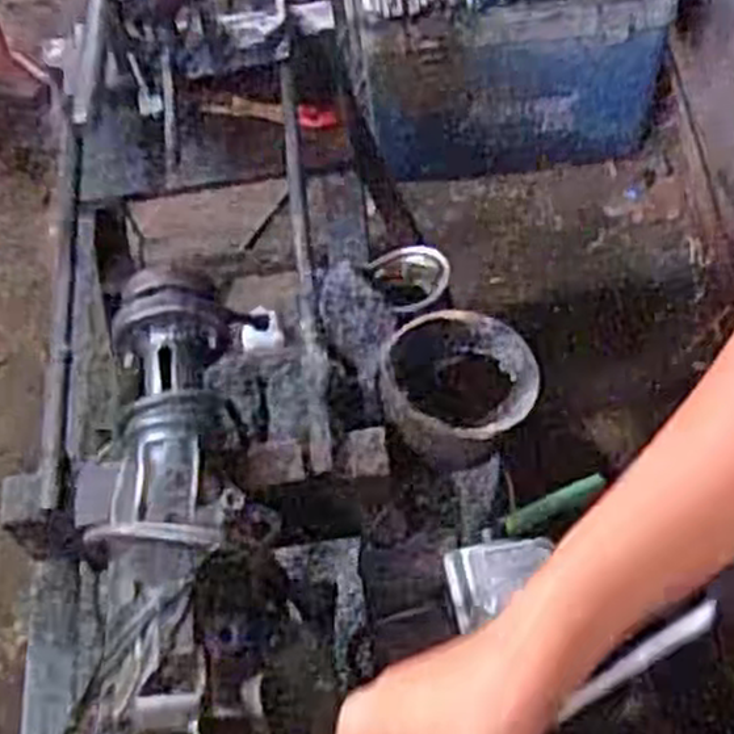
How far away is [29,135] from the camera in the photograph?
209.5 centimetres

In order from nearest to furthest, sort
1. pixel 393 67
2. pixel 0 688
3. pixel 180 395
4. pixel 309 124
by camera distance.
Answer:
1. pixel 180 395
2. pixel 309 124
3. pixel 0 688
4. pixel 393 67

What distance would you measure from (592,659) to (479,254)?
4.806 feet

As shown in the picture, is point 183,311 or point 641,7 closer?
point 183,311

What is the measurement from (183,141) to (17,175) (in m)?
1.251

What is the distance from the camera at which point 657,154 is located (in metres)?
1.770

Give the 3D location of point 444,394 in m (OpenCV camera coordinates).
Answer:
(0.063, 0.022, 0.827)

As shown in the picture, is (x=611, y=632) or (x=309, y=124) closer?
(x=611, y=632)

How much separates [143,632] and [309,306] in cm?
31.5

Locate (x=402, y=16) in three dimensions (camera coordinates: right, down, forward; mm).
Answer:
(54, -533, 1540)

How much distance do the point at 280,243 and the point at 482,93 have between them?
1.628 ft

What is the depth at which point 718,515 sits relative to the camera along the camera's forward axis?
0.378 metres

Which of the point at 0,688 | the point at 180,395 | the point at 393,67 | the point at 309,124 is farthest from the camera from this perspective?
the point at 393,67

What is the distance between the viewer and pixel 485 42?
158.3 cm

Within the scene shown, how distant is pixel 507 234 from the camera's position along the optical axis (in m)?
1.802

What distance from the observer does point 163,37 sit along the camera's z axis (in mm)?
941

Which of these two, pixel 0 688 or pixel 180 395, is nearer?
pixel 180 395

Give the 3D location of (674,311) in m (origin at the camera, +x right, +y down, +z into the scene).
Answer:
(0.530, -0.095, 1.729)

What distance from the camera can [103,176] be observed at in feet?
3.453

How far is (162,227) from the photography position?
5.912 feet

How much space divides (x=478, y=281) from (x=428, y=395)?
39.56 inches

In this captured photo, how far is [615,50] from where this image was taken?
157.0cm

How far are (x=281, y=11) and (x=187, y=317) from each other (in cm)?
38.5
